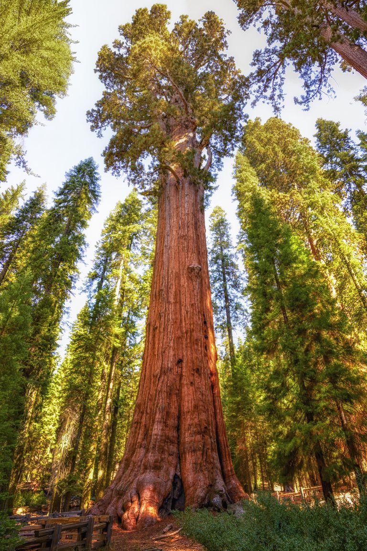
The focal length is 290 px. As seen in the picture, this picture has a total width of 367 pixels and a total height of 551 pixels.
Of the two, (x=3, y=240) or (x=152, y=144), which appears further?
(x=3, y=240)

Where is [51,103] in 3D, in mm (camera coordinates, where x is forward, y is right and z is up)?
(15391, -7076, 9187)

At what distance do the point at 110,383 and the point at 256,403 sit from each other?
7879 mm

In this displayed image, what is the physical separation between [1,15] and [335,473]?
21.0m

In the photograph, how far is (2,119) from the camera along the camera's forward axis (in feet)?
42.4

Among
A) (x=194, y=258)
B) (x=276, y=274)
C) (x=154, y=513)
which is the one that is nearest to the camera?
(x=154, y=513)

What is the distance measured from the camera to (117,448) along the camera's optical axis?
22953 millimetres

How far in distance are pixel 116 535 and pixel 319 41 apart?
438 inches

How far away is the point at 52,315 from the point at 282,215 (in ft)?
47.5

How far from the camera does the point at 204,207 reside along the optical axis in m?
10.0

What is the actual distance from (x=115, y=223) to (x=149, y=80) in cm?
949

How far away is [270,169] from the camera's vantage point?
22062 mm

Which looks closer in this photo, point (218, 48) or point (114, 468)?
point (218, 48)

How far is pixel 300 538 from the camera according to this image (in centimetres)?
250

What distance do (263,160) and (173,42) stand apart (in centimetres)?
1176

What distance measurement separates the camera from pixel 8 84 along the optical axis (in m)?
12.8

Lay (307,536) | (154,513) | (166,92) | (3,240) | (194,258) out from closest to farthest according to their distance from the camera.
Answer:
1. (307,536)
2. (154,513)
3. (194,258)
4. (166,92)
5. (3,240)

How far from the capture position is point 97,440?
557 inches

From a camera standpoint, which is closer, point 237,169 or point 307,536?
point 307,536

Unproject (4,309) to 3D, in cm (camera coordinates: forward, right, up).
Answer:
(1067, -665, -126)

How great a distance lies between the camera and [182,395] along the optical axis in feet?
22.5

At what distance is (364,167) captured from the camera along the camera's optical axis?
11930 millimetres

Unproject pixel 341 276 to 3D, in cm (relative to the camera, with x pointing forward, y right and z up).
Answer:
(1463, 807, -7)
